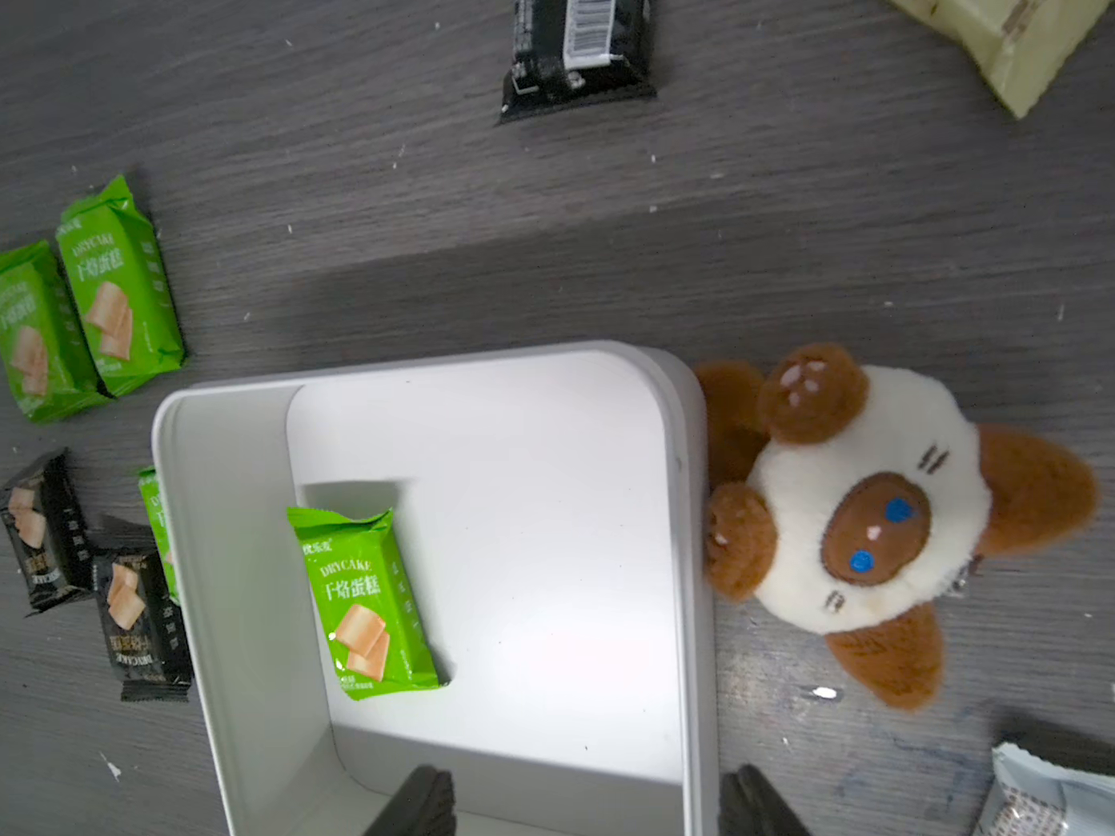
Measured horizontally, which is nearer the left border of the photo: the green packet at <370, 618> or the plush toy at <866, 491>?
The green packet

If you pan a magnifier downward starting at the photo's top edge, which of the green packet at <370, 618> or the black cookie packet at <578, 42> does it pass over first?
The black cookie packet

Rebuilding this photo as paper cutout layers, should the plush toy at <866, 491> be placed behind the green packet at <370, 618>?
No

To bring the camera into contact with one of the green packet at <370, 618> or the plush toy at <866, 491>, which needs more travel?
The green packet

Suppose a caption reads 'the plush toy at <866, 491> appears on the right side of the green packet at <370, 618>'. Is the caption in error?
No

